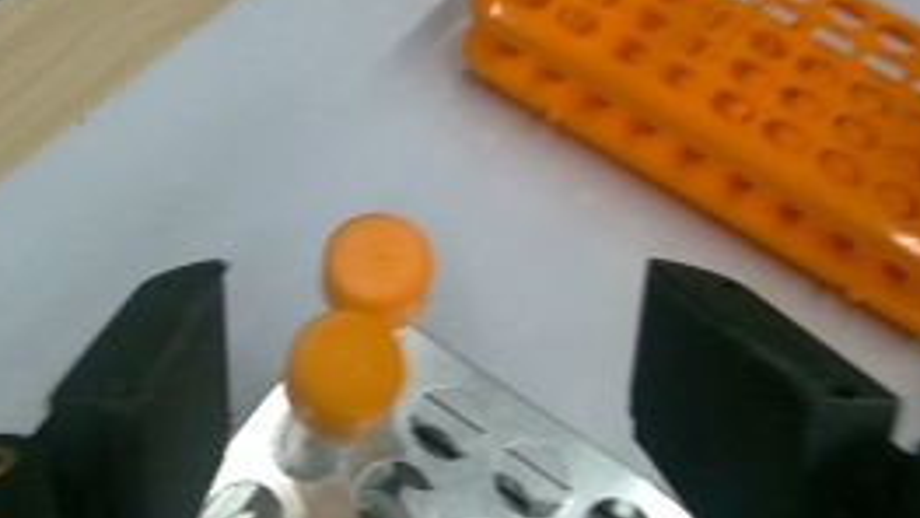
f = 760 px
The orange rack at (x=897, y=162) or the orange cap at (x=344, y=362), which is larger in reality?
The orange rack.
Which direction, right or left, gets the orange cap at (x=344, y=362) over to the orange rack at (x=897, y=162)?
Right.
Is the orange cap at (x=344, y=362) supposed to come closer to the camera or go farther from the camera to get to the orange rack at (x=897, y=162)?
Farther.
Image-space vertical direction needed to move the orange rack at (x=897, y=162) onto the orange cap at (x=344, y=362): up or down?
Down.
